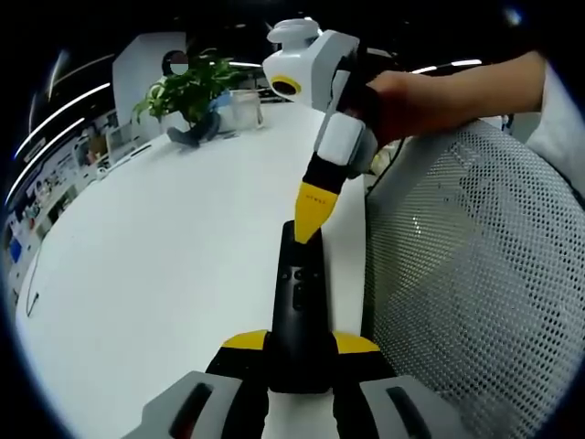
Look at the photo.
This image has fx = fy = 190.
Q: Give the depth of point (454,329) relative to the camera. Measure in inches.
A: 3.1 inches
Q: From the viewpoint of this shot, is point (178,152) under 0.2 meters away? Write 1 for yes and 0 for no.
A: 0
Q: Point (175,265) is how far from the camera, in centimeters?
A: 16.9 centimeters
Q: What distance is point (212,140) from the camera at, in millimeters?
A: 495 millimeters
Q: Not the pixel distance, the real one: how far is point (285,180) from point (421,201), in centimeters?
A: 19.7 centimeters
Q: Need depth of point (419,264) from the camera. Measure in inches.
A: 5.1 inches
